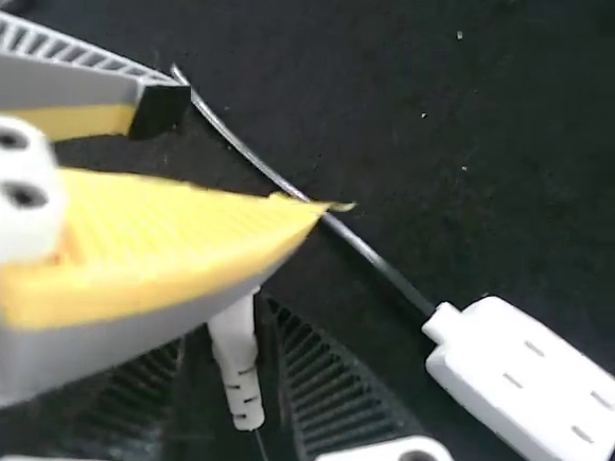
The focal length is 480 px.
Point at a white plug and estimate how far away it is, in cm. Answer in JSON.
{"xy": [516, 376], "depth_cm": 13.2}
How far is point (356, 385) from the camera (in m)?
0.095
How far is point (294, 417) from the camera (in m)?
0.089
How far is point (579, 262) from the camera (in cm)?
16.3
